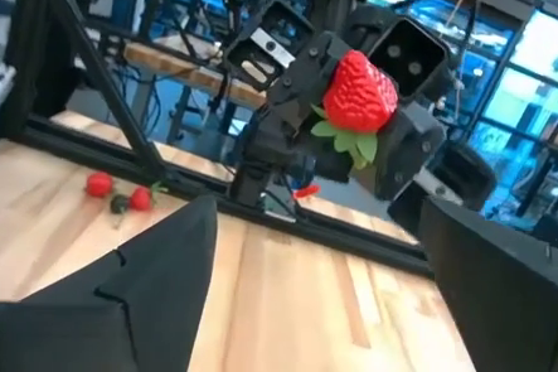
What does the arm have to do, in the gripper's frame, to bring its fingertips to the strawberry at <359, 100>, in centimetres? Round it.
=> right: 2 cm, up: 1 cm, forward: 7 cm
